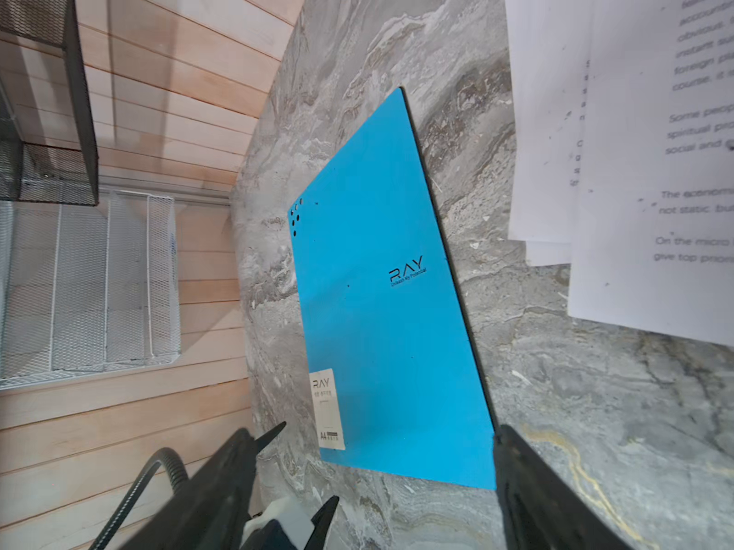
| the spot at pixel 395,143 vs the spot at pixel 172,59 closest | The spot at pixel 395,143 |
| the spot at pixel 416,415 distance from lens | 0.258 metres |
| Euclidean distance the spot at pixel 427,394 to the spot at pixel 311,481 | 0.294 metres |
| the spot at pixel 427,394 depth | 0.249 metres |
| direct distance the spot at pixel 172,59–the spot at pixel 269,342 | 0.479 metres |
